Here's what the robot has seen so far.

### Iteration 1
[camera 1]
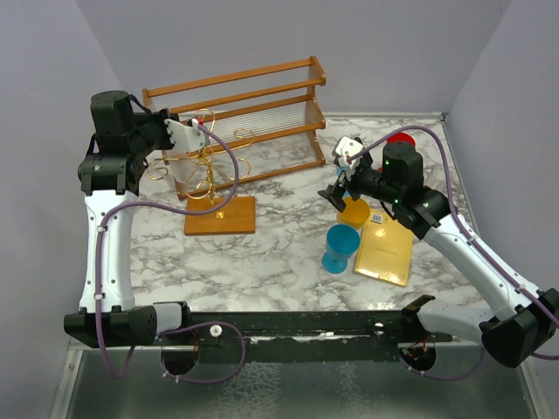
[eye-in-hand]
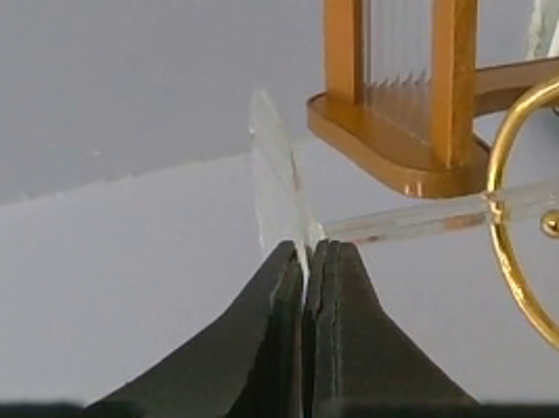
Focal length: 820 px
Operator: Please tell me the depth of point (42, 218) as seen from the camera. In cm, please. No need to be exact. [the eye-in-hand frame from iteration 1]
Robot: 58 centimetres.

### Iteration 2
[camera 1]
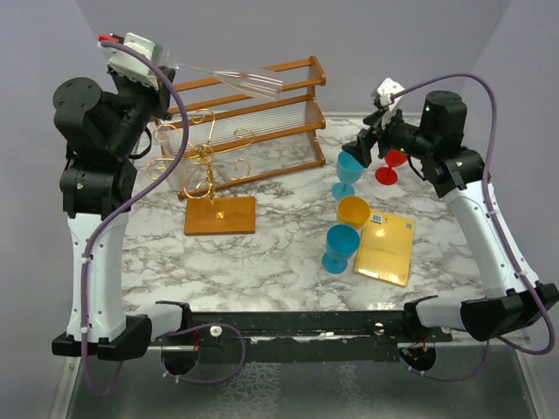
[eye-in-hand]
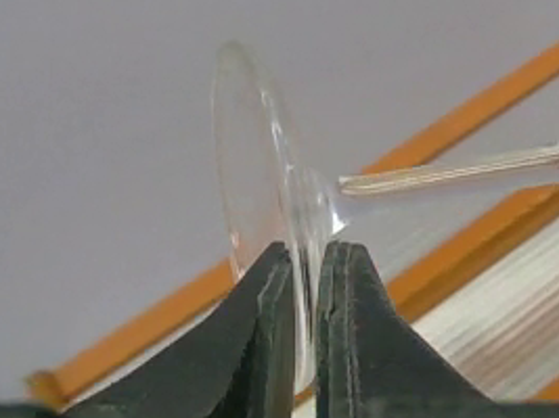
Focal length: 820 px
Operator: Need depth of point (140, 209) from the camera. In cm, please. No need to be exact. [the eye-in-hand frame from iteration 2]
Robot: 71 centimetres.
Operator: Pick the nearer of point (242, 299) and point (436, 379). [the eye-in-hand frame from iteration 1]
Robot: Point (436, 379).
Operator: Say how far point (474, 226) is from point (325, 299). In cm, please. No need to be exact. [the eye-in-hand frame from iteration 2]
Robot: 37 centimetres.
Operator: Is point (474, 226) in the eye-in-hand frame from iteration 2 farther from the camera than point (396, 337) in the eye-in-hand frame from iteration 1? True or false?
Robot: True.
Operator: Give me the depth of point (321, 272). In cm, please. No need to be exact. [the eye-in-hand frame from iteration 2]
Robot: 13 centimetres.
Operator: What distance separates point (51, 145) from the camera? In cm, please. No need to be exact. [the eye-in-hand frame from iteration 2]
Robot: 65 centimetres.
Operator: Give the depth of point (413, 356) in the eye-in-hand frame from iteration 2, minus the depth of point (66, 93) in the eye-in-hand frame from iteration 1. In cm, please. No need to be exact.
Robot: -47 centimetres.
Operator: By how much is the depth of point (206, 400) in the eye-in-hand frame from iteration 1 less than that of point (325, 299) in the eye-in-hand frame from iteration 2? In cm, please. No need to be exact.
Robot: 3 centimetres.
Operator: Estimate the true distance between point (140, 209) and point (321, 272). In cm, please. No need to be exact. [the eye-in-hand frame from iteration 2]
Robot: 60 centimetres.
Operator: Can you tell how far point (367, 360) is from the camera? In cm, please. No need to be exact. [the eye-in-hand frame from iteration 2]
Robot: 9 centimetres.
